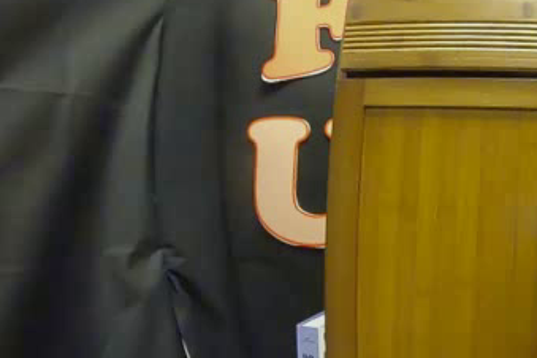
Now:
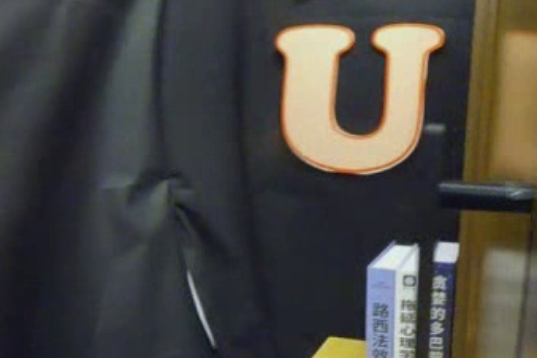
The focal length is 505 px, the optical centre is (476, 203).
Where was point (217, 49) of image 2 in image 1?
[202, 136]
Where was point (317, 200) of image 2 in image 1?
[288, 270]
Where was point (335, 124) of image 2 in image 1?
[297, 204]
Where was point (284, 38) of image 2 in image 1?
[254, 129]
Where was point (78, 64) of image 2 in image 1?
[82, 149]
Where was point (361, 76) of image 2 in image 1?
[316, 163]
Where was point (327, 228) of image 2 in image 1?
[297, 295]
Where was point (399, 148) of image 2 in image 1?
hidden
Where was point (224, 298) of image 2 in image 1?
[213, 351]
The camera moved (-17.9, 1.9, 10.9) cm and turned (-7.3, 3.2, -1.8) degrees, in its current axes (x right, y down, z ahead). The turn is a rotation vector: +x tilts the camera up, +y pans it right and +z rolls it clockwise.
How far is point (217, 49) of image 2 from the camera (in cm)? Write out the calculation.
In image 1: (202, 136)
Lens distortion: too large to triangulate
Depth: about 92.3 cm
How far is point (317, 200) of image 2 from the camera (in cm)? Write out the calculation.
In image 1: (288, 270)
Lens distortion: too large to triangulate
Depth: about 97.6 cm
